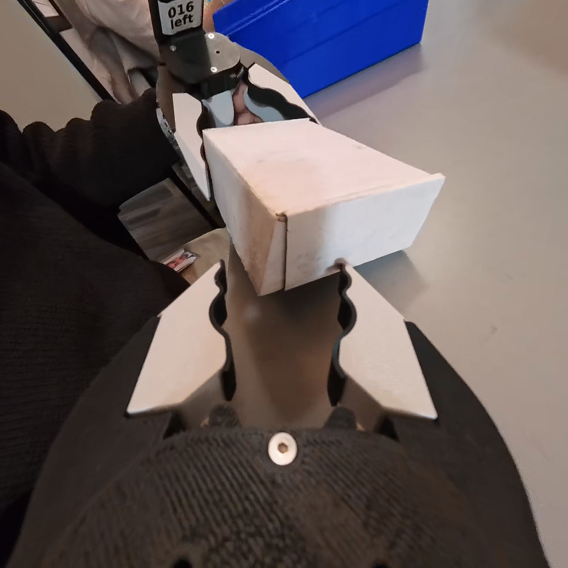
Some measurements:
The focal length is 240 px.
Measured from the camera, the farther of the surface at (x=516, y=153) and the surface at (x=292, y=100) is the surface at (x=292, y=100).
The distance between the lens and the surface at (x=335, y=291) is 18.5 centimeters.
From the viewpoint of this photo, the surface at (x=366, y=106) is 29.5 centimeters away.
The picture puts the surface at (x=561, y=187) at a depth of 16.4 centimeters.
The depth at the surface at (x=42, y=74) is 235.8 centimeters.
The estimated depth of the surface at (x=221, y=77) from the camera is 23.0 centimeters.
